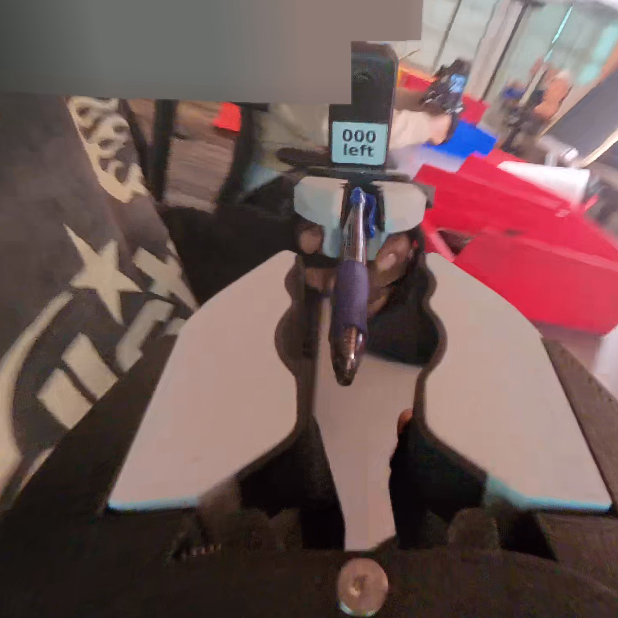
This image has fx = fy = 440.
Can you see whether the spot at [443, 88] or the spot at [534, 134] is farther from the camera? The spot at [534, 134], I'd say.
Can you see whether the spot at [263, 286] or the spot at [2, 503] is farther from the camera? The spot at [2, 503], I'd say.
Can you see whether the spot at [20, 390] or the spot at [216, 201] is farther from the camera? The spot at [216, 201], I'd say.
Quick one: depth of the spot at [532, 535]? That's 6.0 centimetres.
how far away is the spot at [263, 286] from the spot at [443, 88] They're about 105.1 centimetres apart.
